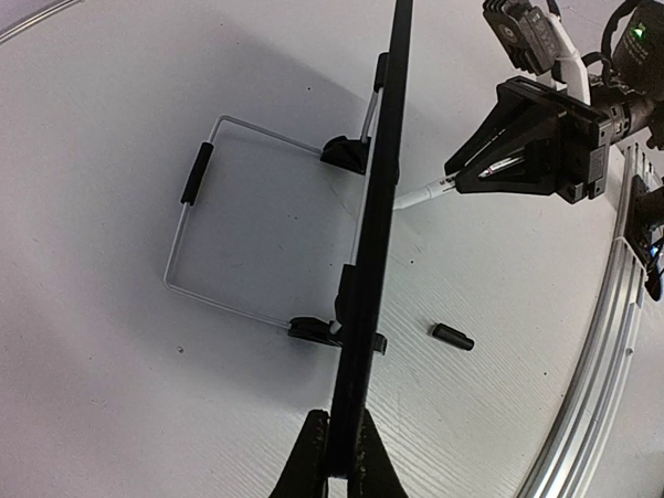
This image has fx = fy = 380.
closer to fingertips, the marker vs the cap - The marker
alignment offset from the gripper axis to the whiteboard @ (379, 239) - 0.3 in to the right; 2.1 in up
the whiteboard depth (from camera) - 2.9 in
